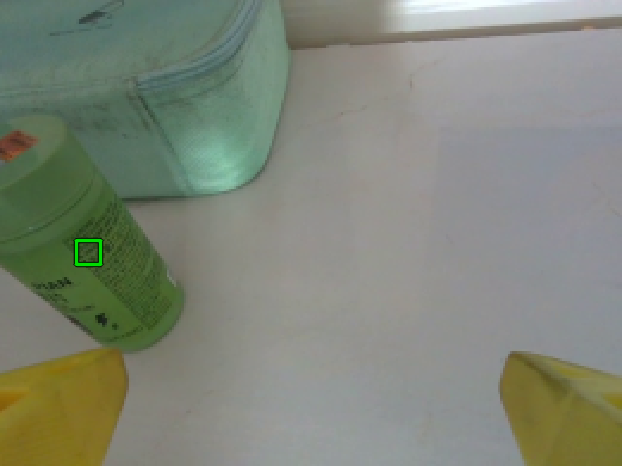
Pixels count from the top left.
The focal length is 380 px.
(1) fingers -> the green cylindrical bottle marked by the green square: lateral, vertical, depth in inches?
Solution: 3.4 inches left, 0.0 inches up and 2.2 inches forward
